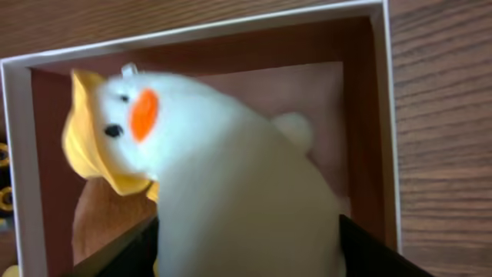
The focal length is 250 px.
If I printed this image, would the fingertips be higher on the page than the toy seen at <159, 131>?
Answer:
No.
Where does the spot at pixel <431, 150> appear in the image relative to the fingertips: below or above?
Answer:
The spot at pixel <431, 150> appears above the fingertips in the image.
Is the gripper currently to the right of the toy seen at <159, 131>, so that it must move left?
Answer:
yes
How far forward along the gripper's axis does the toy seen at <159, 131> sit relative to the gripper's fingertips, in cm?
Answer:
1.6 centimeters more.
